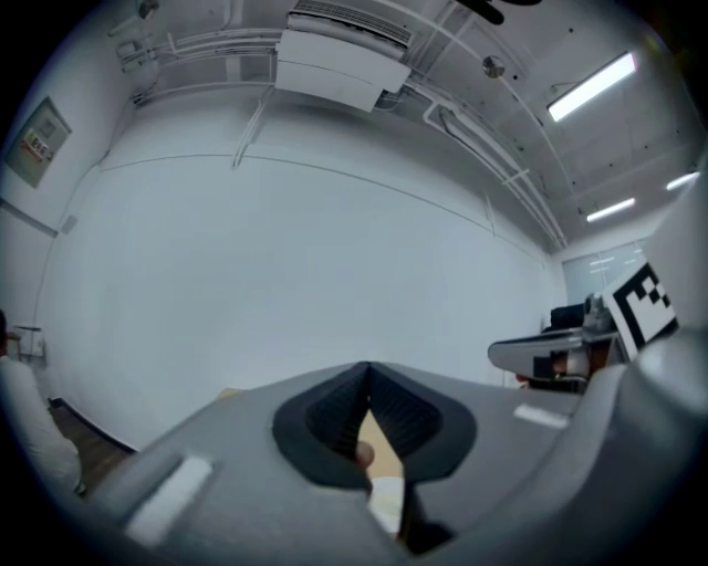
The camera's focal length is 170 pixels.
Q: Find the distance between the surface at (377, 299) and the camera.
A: 96.0 cm.
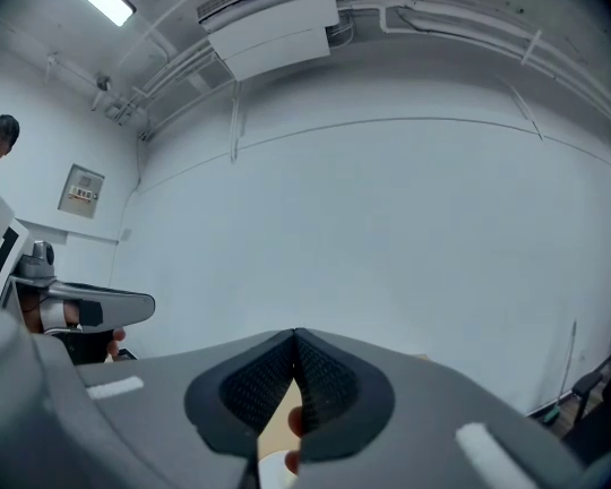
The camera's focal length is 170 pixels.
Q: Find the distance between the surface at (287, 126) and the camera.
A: 107.8 cm.
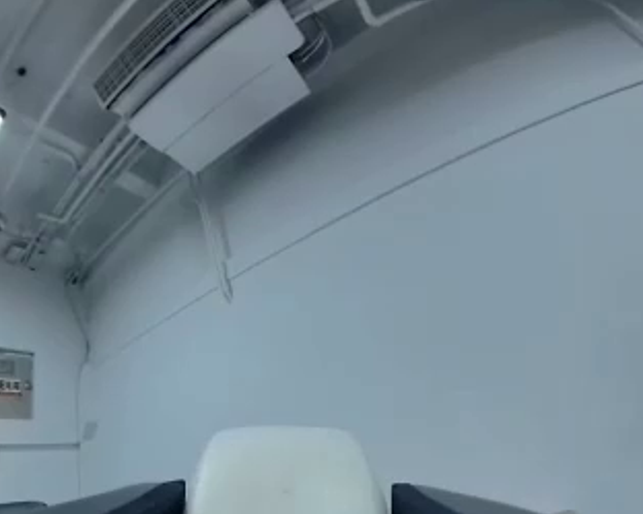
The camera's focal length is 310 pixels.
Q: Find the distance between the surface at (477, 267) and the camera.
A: 110.5 cm.
